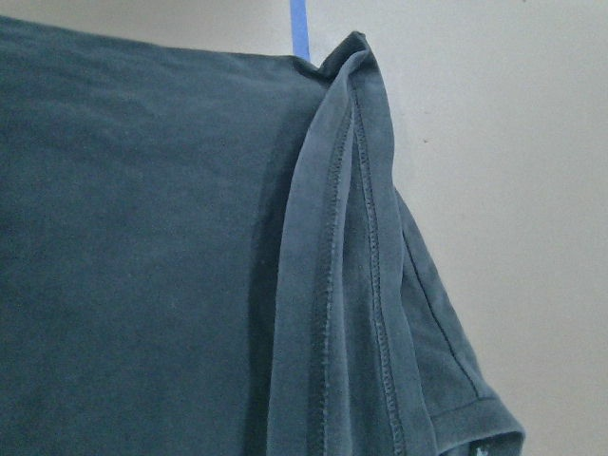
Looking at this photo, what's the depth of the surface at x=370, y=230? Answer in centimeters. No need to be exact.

~22 centimeters

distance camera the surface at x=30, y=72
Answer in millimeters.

~196 millimeters

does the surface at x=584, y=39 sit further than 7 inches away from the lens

Yes

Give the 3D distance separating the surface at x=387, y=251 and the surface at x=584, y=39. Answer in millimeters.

~275 millimeters

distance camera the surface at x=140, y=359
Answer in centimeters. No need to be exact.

~17 centimeters

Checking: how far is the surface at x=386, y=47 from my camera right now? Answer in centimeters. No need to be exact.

~28 centimeters

